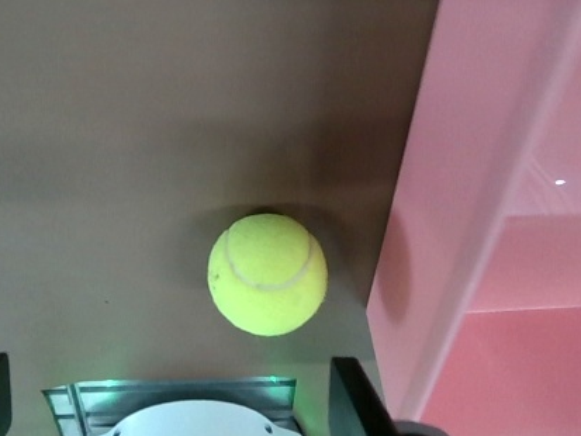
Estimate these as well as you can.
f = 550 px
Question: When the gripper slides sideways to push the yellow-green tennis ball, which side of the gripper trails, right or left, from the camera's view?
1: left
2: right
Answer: 1

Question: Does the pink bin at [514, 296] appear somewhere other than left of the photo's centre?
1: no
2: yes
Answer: 2

